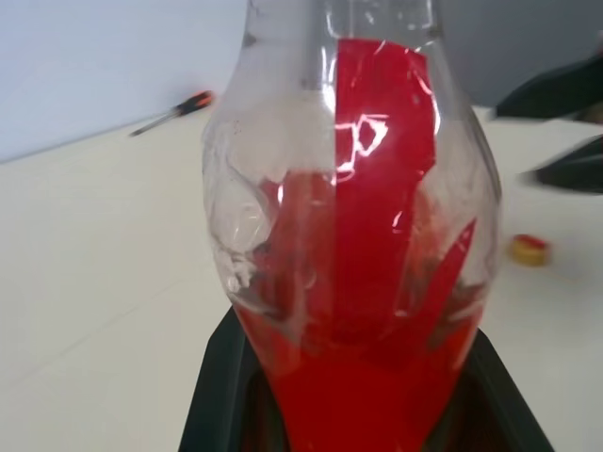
<question>How far off is the spot at (258, 370) from whoever took this picture? I need it in cm.</question>
<answer>Approximately 6.1 cm.</answer>
<question>How far off is the spot at (226, 403) from whoever took this picture? I need it in cm.</question>
<answer>Approximately 5.8 cm.</answer>
<question>How far off is the spot at (500, 399) from whoever took this picture? I need it in cm.</question>
<answer>Approximately 6.1 cm.</answer>
<question>How far off is the spot at (522, 235) from whoever took this picture? I need it in cm.</question>
<answer>Approximately 29.3 cm.</answer>
